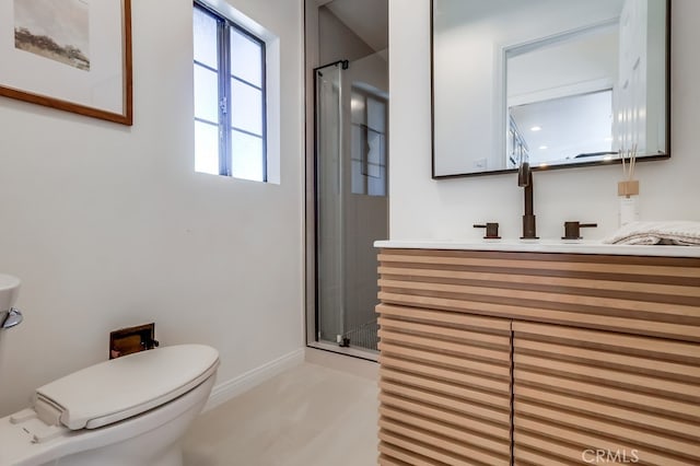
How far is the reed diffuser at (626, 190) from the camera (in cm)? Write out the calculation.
Edges: (628, 149), (628, 223)
Actual span ≈ 24.9 cm
Apparent span = 223 − 149 = 74 px
Focal length ≈ 340 px
Distance = focal length × actual span ÷ apparent span = 340 × 24.9 ÷ 74 = 114.4 cm
